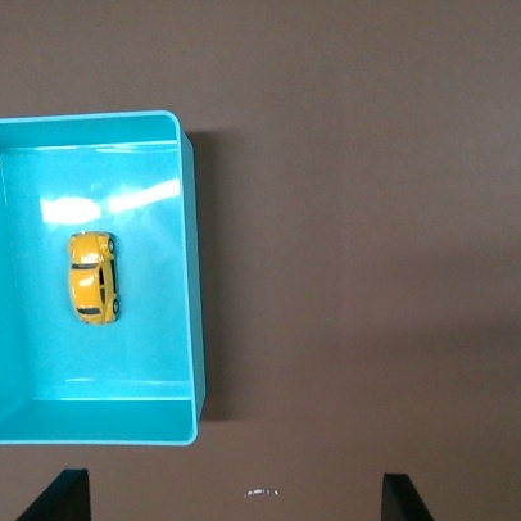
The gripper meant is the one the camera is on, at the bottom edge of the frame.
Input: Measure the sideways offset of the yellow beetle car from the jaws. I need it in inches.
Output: left: 7.2
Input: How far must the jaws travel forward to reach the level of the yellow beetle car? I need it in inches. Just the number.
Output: 15.2
